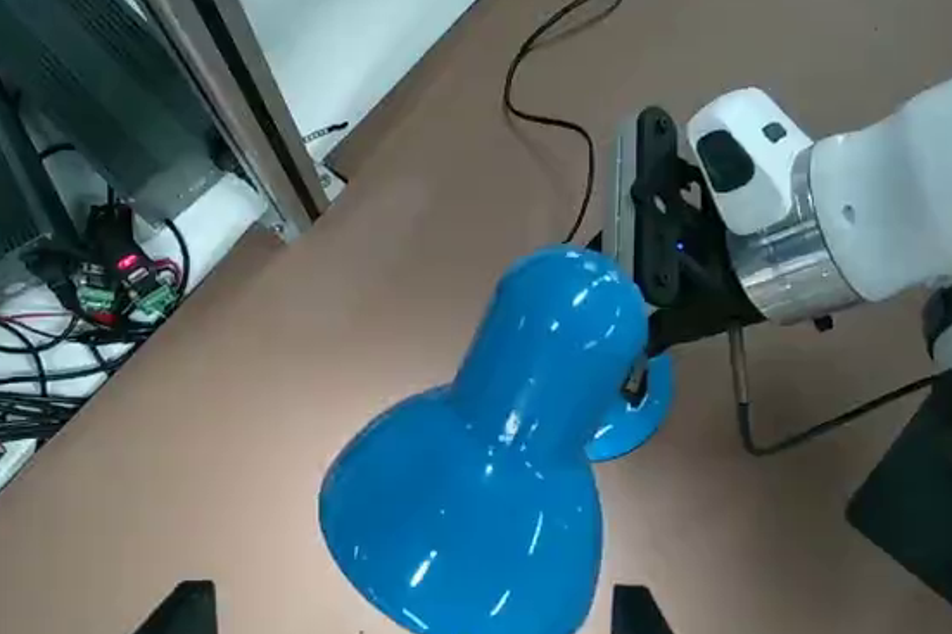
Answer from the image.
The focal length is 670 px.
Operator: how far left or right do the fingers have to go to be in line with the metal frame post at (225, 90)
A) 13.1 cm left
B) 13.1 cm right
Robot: A)
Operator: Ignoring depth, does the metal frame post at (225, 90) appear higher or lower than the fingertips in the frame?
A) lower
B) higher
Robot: B)
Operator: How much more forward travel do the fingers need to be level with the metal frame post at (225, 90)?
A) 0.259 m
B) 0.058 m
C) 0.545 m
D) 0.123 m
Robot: A)
